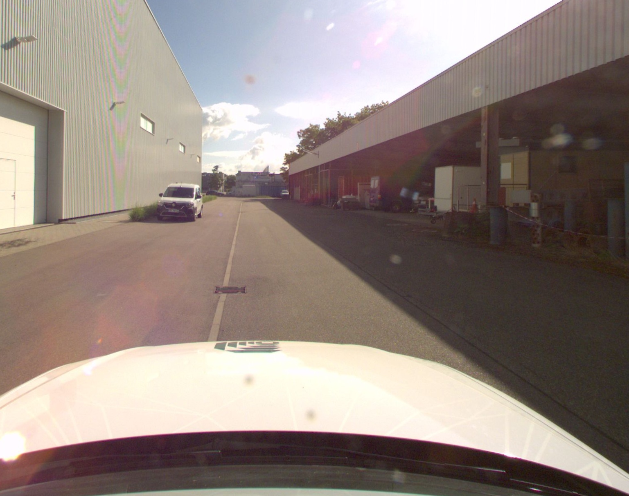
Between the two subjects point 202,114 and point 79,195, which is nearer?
point 79,195

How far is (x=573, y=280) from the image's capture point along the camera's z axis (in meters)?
7.27

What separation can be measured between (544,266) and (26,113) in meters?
15.4

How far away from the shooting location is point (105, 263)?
24.9 ft

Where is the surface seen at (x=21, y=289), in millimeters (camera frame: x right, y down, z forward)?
(-4368, 644, 5358)

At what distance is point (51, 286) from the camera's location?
18.2 ft

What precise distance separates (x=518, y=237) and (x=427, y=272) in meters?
5.81

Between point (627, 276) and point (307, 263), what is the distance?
5179 millimetres

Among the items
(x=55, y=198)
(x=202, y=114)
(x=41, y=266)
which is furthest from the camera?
(x=202, y=114)

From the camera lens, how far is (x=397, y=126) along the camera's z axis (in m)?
19.1

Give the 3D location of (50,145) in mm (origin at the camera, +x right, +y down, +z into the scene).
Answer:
(-10260, -3826, 13490)

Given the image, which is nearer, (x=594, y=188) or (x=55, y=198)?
(x=594, y=188)

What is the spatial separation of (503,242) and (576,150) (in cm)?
552

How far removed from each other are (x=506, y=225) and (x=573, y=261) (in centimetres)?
388

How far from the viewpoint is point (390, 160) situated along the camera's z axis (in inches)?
1703

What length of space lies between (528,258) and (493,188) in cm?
436

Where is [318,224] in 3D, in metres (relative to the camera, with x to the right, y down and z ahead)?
(0.03, -1.00, 17.24)

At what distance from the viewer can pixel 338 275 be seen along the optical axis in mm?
7427

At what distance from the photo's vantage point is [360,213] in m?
24.1

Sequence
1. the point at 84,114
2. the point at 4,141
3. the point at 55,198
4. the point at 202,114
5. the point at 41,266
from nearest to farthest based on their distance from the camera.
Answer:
the point at 41,266 < the point at 4,141 < the point at 55,198 < the point at 84,114 < the point at 202,114

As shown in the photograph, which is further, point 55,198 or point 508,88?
point 55,198

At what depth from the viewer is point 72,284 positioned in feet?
19.0

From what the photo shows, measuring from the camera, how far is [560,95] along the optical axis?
676 inches
